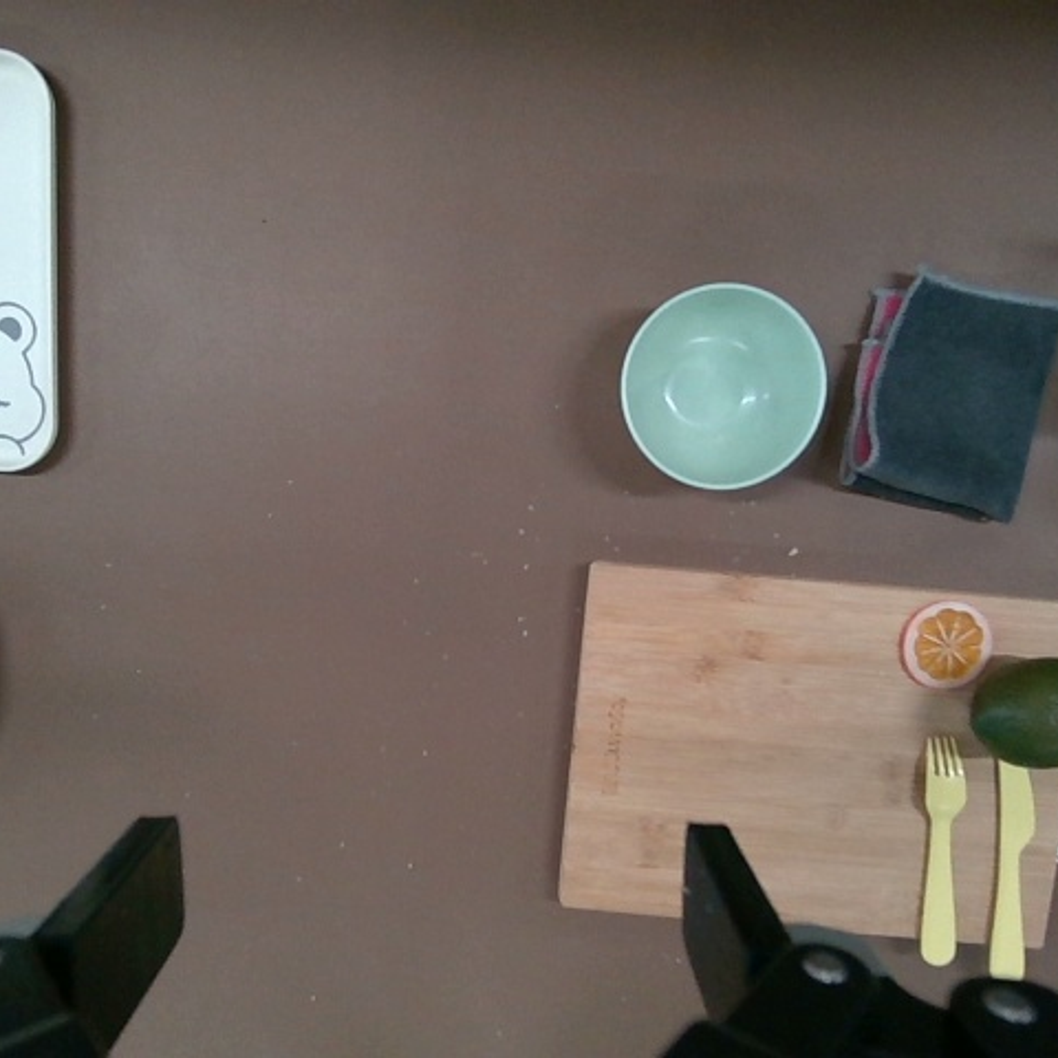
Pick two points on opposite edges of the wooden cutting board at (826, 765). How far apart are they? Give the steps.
Actual size ≈ 23.3 cm
Edges: (812, 923), (843, 585)
Size in the image = √((843 - 812)² + (923 - 585)²) = 339 px
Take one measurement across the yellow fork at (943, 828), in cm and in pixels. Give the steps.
Actual size ≈ 15.6 cm
Edges: (941, 964), (945, 737)
Size in the image = √((945 - 941)² + (964 - 737)²) = 227 px
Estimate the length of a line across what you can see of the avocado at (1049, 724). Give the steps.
Actual size ≈ 6.4 cm
Edges: (1049, 657), (1049, 765)
Size in the image = 765 - 657 = 108 px
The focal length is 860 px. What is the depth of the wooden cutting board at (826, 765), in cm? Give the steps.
Depth = focal length · actual size / size in the image = 860 · 23.3 / 339 = 59.1 cm
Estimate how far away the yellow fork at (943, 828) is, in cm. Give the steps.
Depth = focal length · actual size / size in the image = 860 · 15.6 / 227 = 59.1 cm
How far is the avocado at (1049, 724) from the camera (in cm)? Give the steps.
Depth = focal length · actual size / size in the image = 860 · 6.4 / 108 = 51.0 cm
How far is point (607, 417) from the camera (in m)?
0.56
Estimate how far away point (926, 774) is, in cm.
55.3
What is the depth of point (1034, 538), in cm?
55.6
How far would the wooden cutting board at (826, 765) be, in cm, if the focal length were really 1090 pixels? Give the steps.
Depth = focal length · actual size / size in the image = 1090 · 23.3 / 339 = 74.9 cm
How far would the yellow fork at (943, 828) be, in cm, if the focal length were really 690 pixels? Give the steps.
Depth = focal length · actual size / size in the image = 690 · 15.6 / 227 = 47.4 cm
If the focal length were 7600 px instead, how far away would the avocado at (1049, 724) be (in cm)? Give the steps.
Depth = focal length · actual size / size in the image = 7600 · 6.4 / 108 = 450.4 cm
